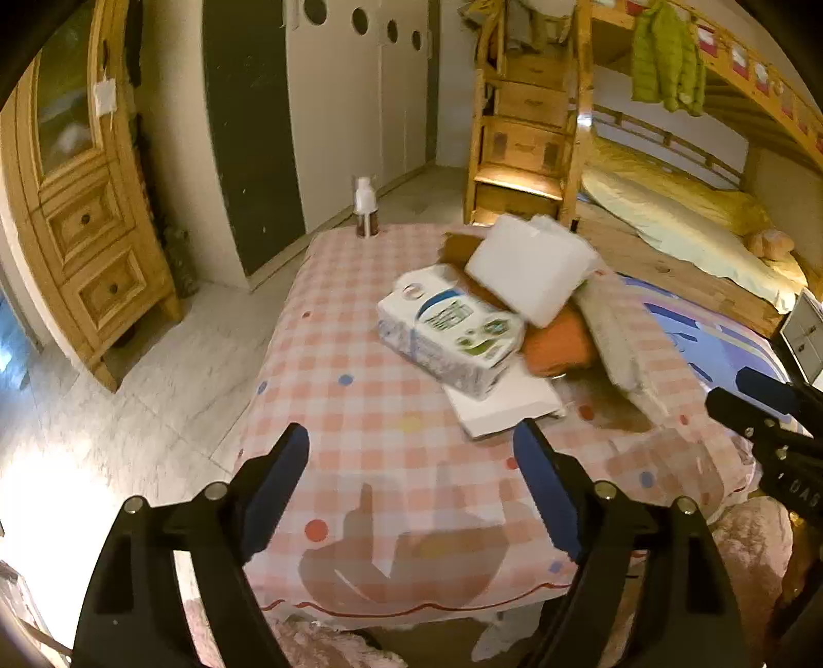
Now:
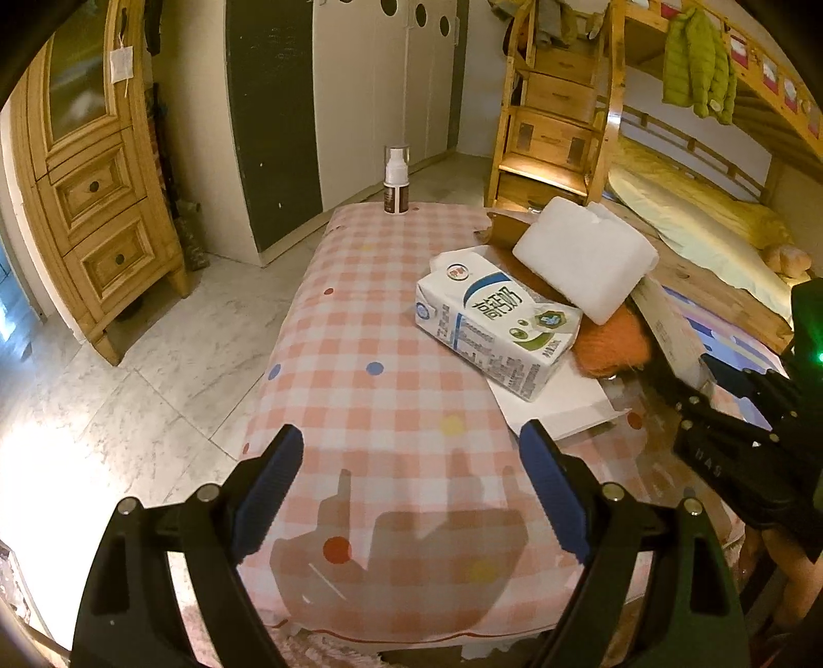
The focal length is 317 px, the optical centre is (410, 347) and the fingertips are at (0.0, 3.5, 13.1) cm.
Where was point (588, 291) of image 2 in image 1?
[528, 299]
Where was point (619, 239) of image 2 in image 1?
[556, 249]
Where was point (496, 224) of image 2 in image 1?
[448, 245]
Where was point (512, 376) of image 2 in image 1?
[462, 379]
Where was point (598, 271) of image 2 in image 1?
[537, 280]
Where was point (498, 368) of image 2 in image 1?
[448, 373]
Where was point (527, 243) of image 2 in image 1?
[476, 259]
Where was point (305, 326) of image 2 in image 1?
[286, 346]
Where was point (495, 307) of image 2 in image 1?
[445, 320]
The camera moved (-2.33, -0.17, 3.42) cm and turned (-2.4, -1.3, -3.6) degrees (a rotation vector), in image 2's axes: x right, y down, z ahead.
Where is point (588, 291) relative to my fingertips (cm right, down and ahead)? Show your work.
Same point in image 1: (528, 299)
Lens distortion: too large to triangulate
Depth ≈ 18.1 cm
Right of the camera ≈ 11.6 cm
Down from the camera ≈ -3.6 cm
Offset = (right, down, depth) - fingertips = (11.6, -3.6, 18.1) - (0.0, 3.5, 13.1) = (11.6, -7.1, 5.0) cm
Would closing now pinch that exact spot? no
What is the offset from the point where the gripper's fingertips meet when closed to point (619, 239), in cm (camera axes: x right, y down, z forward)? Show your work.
Same point in image 1: (556, 249)
Lens distortion: too large to triangulate
Depth ≈ 17.2 cm
Right of the camera ≈ 14.2 cm
Down from the camera ≈ -7.3 cm
Offset = (right, down, depth) - fingertips = (14.2, -7.3, 17.2) - (0.0, 3.5, 13.1) = (14.2, -10.8, 4.1) cm
Would closing now pinch that exact spot? no
